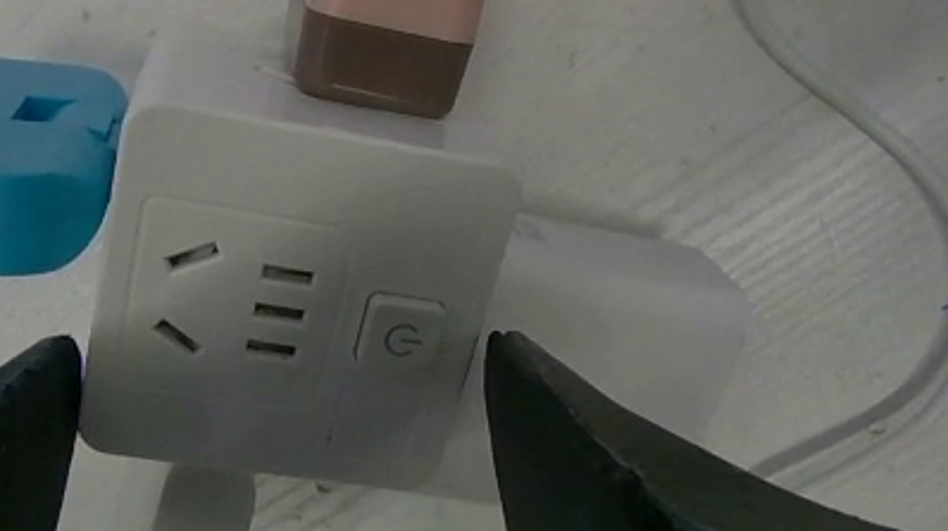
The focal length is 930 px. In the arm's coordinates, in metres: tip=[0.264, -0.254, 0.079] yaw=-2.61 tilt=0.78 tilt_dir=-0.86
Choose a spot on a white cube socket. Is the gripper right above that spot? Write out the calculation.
White cube socket: pixel (303, 246)
Where the gripper would land: (285, 346)
Offset right in the image ≈ 0.005 m
Offset up in the image ≈ 0.017 m
Image right, in the arm's axes = (cos(yaw), sin(yaw)) = (cos(-2.61), sin(-2.61)) = (-0.862, -0.507)
Image up, in the arm's axes = (-sin(yaw), cos(yaw)) = (0.507, -0.862)
Move = offset right · image right + offset up · image up = 0.005 · (-0.862, -0.507) + 0.017 · (0.507, -0.862) = (0.004, -0.017) m
New position = tip + move = (0.264, -0.254) + (0.004, -0.017) = (0.268, -0.271) m
Distance to move = √(0.004² + (-0.017)²) = 0.017 m
Lined up (within 0.02 m)? 0.017 < 0.02, so yes
